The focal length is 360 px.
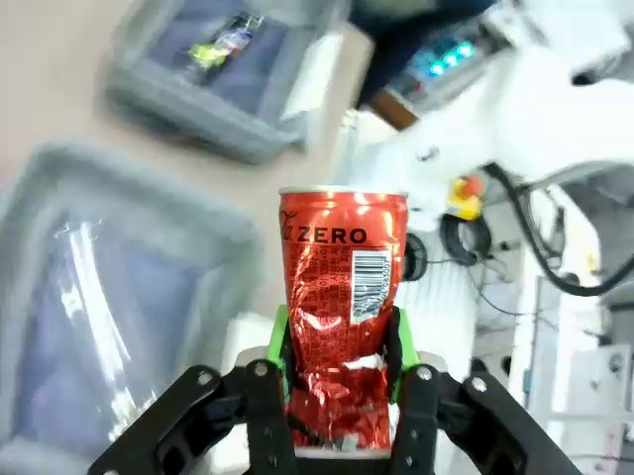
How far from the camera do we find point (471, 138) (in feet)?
1.535

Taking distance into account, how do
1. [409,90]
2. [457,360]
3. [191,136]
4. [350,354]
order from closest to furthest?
1. [350,354]
2. [191,136]
3. [457,360]
4. [409,90]

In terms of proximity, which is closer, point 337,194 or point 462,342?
point 337,194

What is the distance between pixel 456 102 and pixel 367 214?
45.3cm

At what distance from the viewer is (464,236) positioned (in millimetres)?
755

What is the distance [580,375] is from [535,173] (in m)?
0.715

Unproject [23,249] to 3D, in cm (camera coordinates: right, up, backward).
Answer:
(-26.5, -0.6, -24.7)

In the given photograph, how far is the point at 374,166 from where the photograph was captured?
2.023 feet

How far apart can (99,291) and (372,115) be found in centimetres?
61.0

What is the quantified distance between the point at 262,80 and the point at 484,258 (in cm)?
63.8

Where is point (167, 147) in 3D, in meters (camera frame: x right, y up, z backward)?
(-0.164, 0.105, -0.364)

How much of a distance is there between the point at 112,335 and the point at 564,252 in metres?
1.005

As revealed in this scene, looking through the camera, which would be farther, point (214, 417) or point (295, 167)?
point (295, 167)

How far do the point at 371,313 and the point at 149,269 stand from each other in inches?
10.68

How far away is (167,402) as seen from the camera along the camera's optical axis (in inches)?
3.62

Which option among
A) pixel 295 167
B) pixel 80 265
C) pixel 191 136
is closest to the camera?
pixel 80 265

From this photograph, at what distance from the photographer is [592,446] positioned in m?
0.600

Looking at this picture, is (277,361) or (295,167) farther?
(295,167)

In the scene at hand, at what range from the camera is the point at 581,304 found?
2.714 feet

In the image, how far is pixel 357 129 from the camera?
0.669 meters

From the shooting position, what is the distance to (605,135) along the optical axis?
29.9 cm

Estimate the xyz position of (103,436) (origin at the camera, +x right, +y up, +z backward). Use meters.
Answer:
(-0.205, -0.186, -0.266)

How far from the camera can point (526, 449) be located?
0.070m
